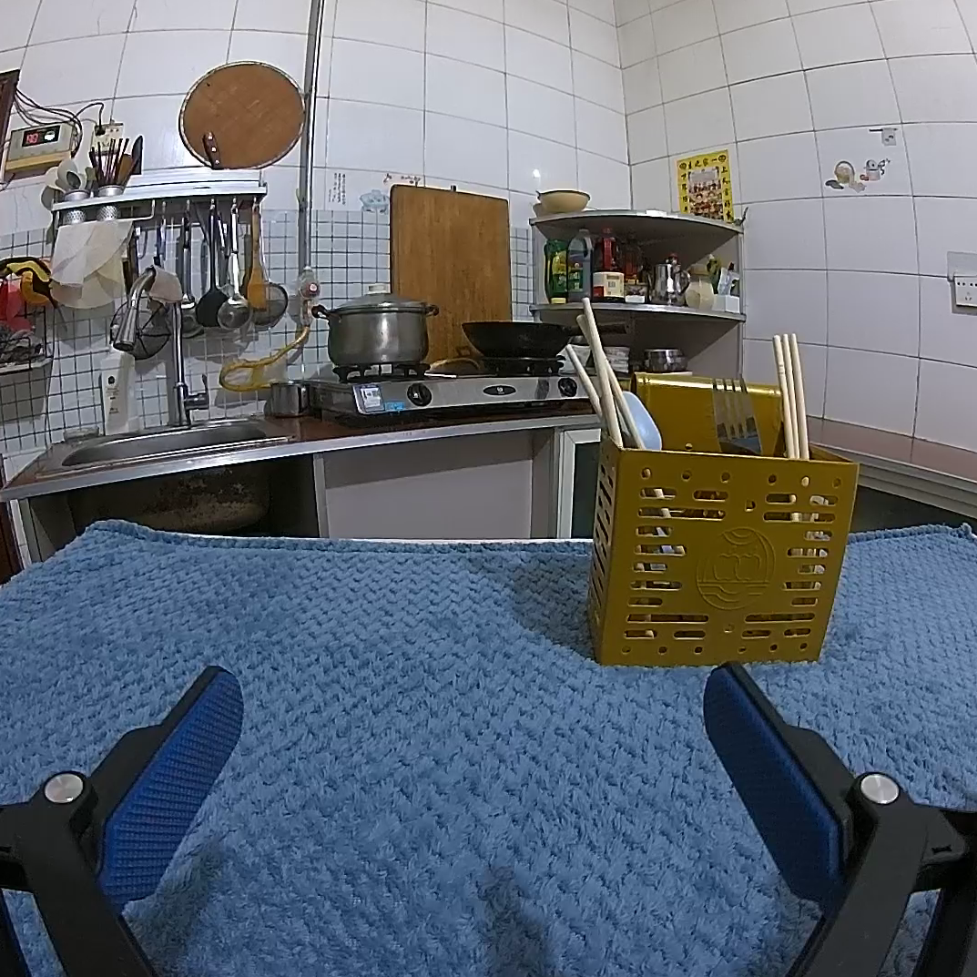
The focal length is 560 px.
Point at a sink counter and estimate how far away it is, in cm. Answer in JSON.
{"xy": [179, 463], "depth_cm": 89.3}
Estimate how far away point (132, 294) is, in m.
0.993
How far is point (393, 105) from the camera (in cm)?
142.6
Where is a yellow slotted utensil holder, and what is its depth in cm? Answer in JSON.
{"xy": [721, 563], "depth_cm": 29.3}
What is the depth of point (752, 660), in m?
0.308
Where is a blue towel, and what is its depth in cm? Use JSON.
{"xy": [380, 663], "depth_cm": 31.8}
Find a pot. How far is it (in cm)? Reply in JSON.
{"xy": [380, 335], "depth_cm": 122.6}
